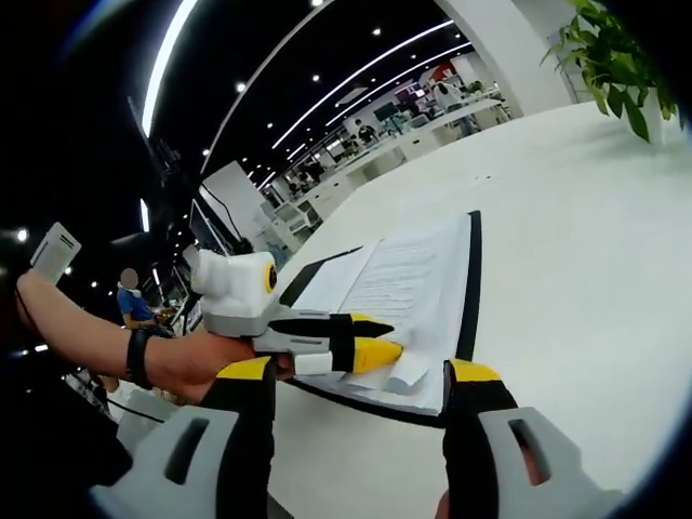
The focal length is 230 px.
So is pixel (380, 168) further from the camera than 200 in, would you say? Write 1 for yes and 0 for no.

0

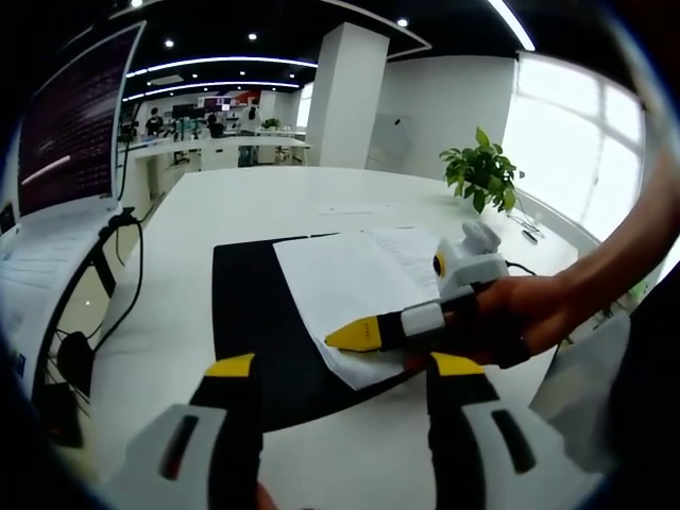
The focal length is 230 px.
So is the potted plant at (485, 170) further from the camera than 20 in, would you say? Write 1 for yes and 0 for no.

1

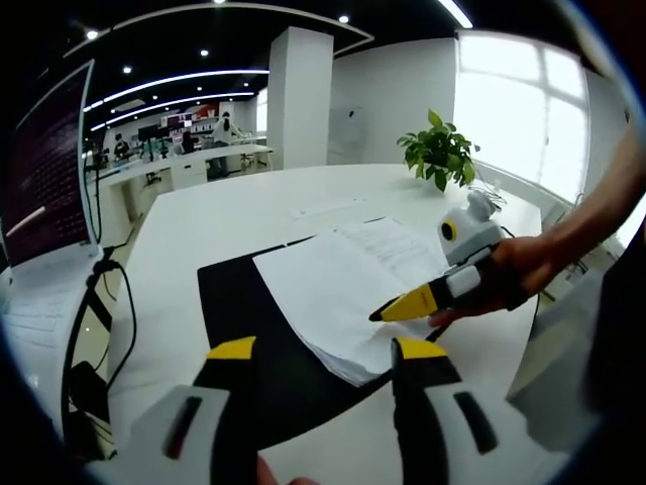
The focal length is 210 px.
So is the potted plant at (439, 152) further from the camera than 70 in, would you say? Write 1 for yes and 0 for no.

0

